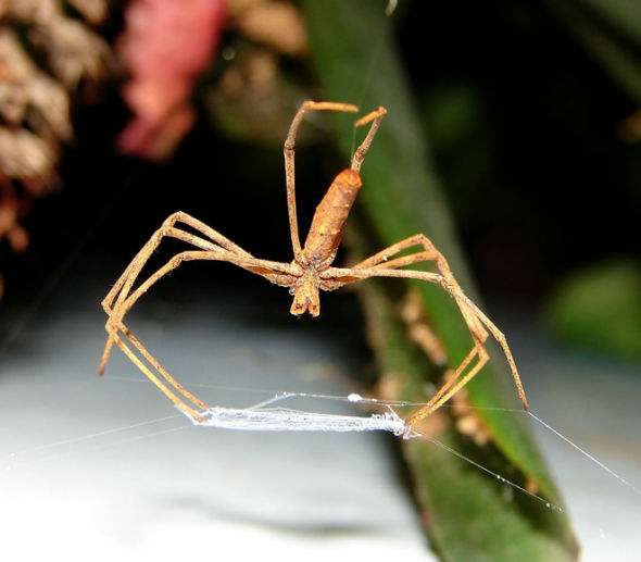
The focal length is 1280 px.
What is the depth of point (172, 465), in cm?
15.1
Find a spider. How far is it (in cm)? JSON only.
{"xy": [300, 271], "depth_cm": 15.7}
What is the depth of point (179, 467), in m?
0.151
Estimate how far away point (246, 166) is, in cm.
18.8
